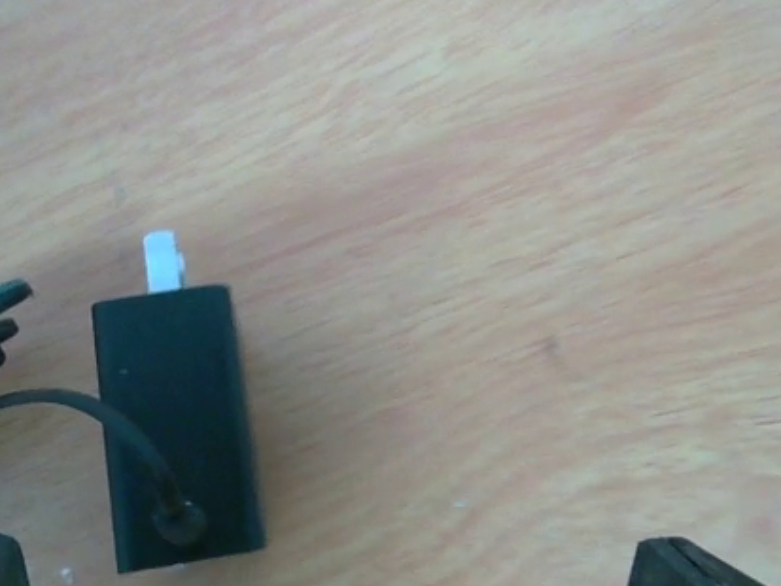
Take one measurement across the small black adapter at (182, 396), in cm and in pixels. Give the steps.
Actual size ≈ 2.3 cm
Edges: (110, 406), (242, 388)
Size in the image = √((242 - 110)² + (406 - 388)²) = 133 px
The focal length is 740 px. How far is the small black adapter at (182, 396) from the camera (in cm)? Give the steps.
Distance = focal length × actual size / size in the image = 740 × 2.3 / 133 = 12.8 cm
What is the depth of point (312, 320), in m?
0.169
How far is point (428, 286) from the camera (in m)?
0.170
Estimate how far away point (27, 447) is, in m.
0.163
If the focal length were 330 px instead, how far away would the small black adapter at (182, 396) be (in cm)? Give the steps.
Distance = focal length × actual size / size in the image = 330 × 2.3 / 133 = 5.7 cm
